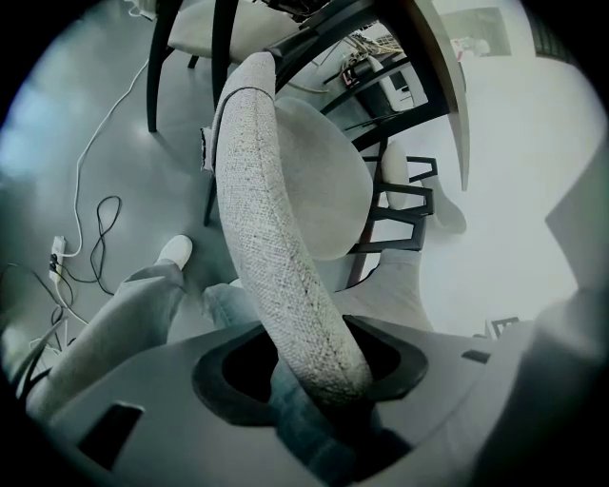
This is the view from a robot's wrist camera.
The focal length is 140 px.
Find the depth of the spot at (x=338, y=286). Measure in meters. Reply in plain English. The estimated depth of the spot at (x=338, y=286) from the camera is 1.139 m.
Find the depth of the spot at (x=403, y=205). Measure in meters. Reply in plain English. The estimated depth of the spot at (x=403, y=205) from the camera is 0.643 m.
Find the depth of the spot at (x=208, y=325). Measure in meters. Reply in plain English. The estimated depth of the spot at (x=208, y=325) from the camera is 0.558 m.
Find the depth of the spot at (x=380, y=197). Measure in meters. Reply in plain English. The estimated depth of the spot at (x=380, y=197) from the camera is 1.181 m.
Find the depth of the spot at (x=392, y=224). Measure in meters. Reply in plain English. The estimated depth of the spot at (x=392, y=224) from the camera is 1.046 m.
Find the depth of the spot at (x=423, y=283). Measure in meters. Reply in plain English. The estimated depth of the spot at (x=423, y=283) from the camera is 0.763 m.
